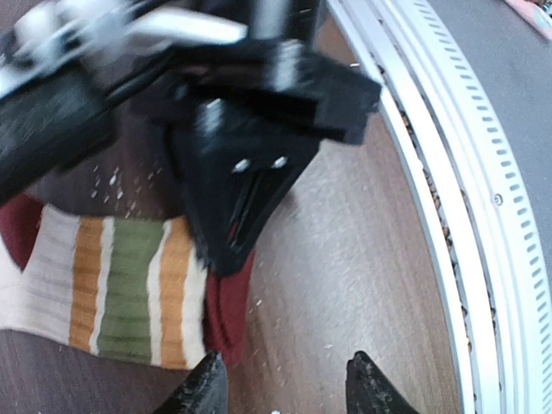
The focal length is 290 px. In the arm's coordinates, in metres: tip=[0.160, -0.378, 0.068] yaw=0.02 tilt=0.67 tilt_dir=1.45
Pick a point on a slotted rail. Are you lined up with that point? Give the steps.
Slotted rail: pixel (448, 172)
Where the gripper would land if lowered vertically: (274, 336)
Offset right in the image ≈ 0.128 m
Offset up in the image ≈ 0.106 m
Image right, in the arm's axes = (cos(yaw), sin(yaw)) = (cos(0.02), sin(0.02)) = (1.000, 0.020)
Image up, in the arm's axes = (-sin(yaw), cos(yaw)) = (-0.020, 1.000)
Move = offset right × image right + offset up × image up = 0.128 × (1.000, 0.020) + 0.106 × (-0.020, 1.000) = (0.126, 0.109) m
Goal = tip + move = (0.160, -0.378) + (0.126, 0.109) = (0.286, -0.269) m
Distance to move = √(0.126² + 0.109²) = 0.167 m
Lined up (within 0.02 m)? 0.167 ≥ 0.02, so no
